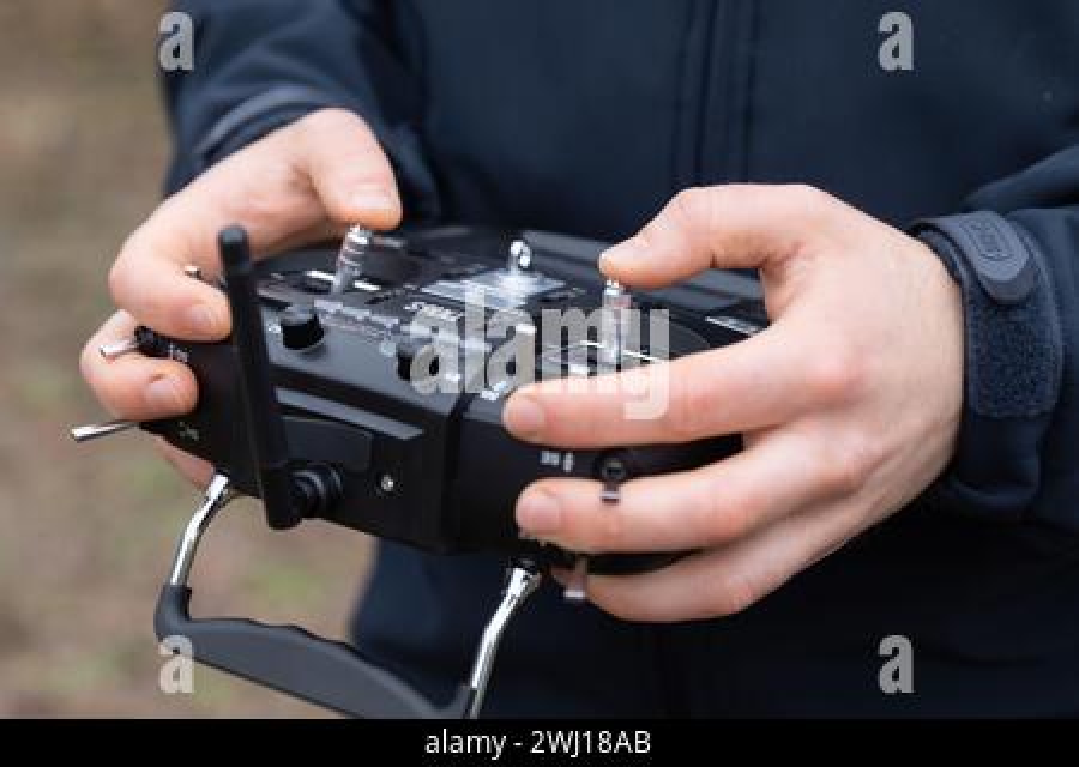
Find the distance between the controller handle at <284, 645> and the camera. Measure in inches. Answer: 27.8 inches.
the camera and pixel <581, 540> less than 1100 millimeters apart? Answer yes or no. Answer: Yes.
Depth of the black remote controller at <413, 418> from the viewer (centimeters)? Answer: 70.6 centimeters.
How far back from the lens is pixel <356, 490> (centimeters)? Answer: 72.1 centimeters.
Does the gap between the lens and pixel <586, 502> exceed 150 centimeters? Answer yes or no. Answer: No.
